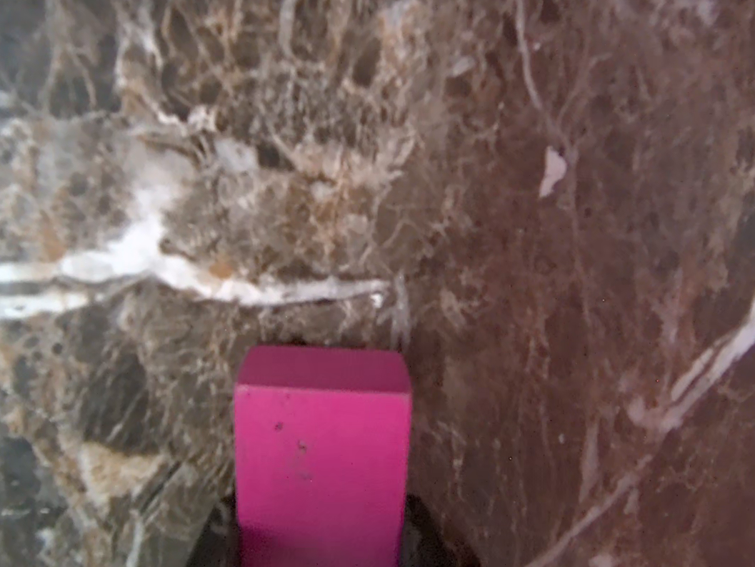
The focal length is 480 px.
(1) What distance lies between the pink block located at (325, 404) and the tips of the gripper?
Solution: Around 3.1 cm
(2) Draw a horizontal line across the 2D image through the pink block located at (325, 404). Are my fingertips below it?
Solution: Yes
